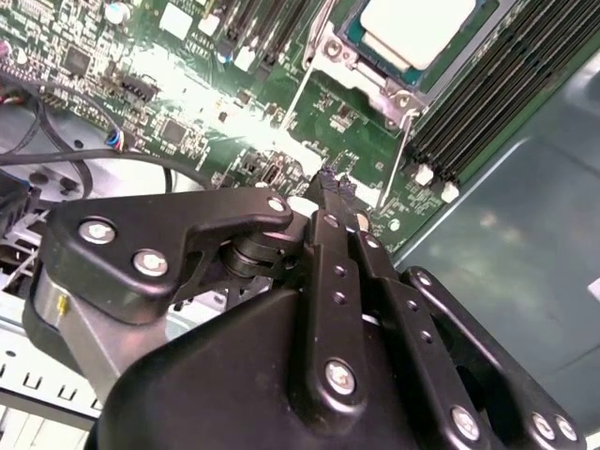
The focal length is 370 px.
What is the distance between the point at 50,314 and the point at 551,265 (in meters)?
0.179

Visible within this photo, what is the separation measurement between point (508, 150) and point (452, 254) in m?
0.067

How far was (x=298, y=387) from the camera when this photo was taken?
6.1 cm

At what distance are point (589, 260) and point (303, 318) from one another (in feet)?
0.434

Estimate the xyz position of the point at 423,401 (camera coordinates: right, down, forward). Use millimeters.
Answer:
(23, 33, 69)

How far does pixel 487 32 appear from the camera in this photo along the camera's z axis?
7.23 inches

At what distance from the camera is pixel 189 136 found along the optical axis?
0.703 ft

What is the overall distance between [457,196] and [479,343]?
13.2 centimetres

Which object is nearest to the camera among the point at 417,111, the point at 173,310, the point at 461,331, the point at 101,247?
the point at 101,247

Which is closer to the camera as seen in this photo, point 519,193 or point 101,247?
point 101,247

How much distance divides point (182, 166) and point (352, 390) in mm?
181

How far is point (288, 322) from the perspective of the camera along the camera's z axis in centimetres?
7.8

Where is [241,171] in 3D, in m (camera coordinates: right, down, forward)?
(-0.035, -0.032, 0.226)

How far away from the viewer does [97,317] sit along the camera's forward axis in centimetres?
6.7

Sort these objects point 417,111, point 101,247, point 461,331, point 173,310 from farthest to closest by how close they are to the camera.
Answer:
1. point 417,111
2. point 173,310
3. point 461,331
4. point 101,247

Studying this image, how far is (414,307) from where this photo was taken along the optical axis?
9.5 centimetres

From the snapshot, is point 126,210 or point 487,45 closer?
point 126,210

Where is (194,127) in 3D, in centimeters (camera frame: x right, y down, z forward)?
(-5.9, -5.4, 21.2)

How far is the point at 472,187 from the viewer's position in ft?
0.732

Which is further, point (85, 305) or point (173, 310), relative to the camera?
point (173, 310)

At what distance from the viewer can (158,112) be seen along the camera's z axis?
20.7cm

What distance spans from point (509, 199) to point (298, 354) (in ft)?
0.571

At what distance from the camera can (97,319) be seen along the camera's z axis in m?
0.067
